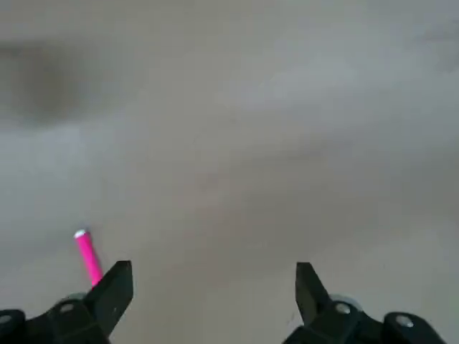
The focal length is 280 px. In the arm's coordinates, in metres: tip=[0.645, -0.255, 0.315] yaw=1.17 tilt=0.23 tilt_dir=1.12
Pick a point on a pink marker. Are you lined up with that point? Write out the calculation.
Pink marker: pixel (82, 236)
Where the gripper would land: (184, 181)
Error right in the image: about -0.161 m
Error up in the image: about -0.081 m
Image right, in the arm's axes = (cos(yaw), sin(yaw)) = (cos(1.17), sin(1.17)) = (0.390, 0.921)
Image up, in the arm's axes = (-sin(yaw), cos(yaw)) = (-0.921, 0.390)
Move = error right * image right + error up * image up = -0.161 * (0.390, 0.921) + (-0.081) * (-0.921, 0.390) = (0.012, -0.180) m
New position = tip + move = (0.645, -0.255) + (0.012, -0.180) = (0.657, -0.435) m
Distance to move = sqrt(0.012^2 + (-0.180)^2) = 0.180 m
Lined up (within 0.02 m)? 0.180 >= 0.02, so no
